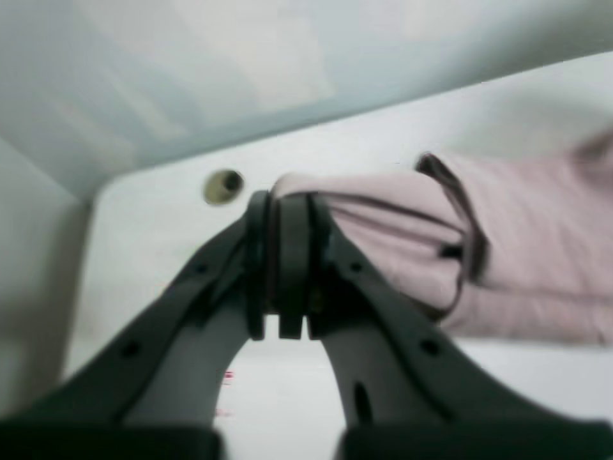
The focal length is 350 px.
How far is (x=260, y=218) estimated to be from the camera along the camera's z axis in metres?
0.10

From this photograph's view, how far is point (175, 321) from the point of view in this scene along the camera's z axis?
6.7 centimetres

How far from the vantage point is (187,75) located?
1.393 ft

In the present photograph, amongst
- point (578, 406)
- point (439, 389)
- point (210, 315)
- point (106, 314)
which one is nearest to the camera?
point (439, 389)

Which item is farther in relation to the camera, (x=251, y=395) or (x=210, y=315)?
(x=251, y=395)

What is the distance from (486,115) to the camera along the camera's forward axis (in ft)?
1.41

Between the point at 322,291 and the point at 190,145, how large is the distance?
1.587 feet

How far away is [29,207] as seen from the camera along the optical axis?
48.2 centimetres

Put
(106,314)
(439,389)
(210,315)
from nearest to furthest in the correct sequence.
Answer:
(439,389) < (210,315) < (106,314)

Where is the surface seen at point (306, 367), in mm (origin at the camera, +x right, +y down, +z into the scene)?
(-1, 140, 351)

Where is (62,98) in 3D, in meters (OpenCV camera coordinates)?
(-0.308, -0.166, 0.417)

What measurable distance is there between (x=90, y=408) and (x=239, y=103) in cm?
47.3

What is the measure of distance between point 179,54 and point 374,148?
0.26 m

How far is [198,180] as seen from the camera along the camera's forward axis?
49.8 cm

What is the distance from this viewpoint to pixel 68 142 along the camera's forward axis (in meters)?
0.47

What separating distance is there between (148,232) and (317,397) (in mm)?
313

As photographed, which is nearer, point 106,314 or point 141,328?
point 141,328

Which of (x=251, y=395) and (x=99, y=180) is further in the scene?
(x=99, y=180)

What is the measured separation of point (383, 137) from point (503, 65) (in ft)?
0.62

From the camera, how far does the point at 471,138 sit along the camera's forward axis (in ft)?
1.37

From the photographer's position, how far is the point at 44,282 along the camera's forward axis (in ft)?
1.61

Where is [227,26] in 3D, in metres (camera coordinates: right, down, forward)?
(-0.089, -0.228, 0.384)
